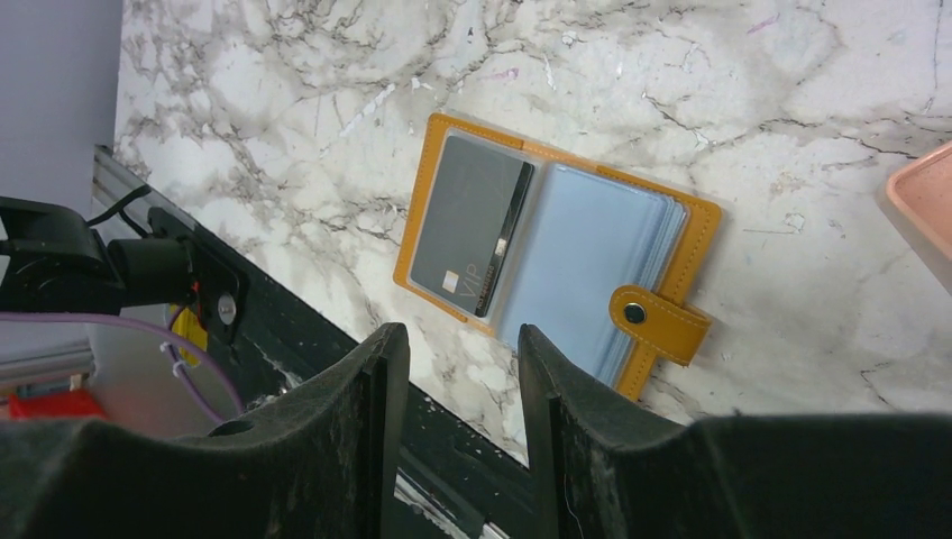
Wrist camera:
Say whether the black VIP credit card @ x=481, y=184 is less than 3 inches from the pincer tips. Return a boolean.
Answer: False
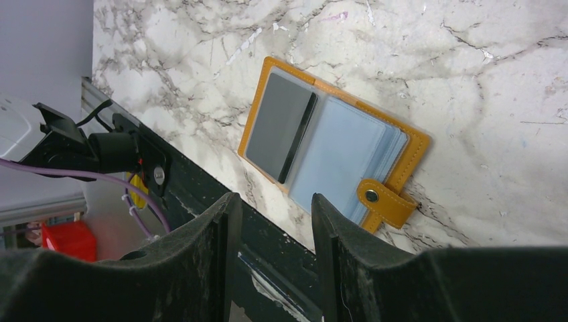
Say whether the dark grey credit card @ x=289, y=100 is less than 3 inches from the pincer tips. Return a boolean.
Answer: False
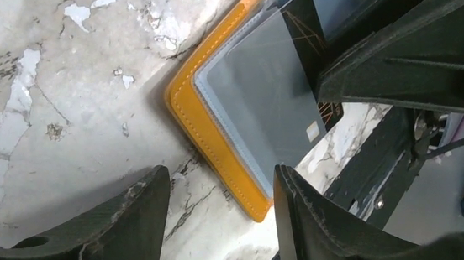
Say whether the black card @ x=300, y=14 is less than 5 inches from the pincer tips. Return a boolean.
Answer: True
